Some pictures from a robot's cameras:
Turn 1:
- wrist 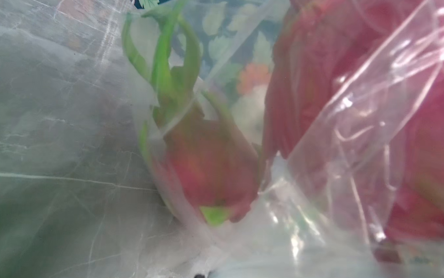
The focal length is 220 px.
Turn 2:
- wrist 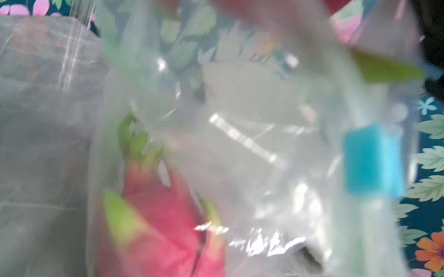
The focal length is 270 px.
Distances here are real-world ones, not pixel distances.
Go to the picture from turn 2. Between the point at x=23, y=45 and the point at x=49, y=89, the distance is one hundred eight millimetres.
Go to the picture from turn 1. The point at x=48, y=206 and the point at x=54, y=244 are thirty-one millimetres apart.
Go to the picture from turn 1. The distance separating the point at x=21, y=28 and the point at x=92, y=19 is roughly one hundred twenty-eight millimetres.
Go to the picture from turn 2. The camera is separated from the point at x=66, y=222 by two hundred fifty millimetres.
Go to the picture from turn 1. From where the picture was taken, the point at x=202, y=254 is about two hundred forty-six millimetres away.
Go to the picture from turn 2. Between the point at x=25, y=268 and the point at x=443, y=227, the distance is six hundred seventy-four millimetres.
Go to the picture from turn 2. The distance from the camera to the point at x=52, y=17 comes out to five hundred eleven millimetres.
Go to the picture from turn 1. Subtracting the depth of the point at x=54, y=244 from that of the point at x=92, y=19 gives two hundred fourteen millimetres.
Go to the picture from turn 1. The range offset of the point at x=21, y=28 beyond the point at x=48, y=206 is ninety-two millimetres.
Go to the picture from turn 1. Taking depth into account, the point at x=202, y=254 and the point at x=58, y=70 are two hundred seventy-one millimetres apart.
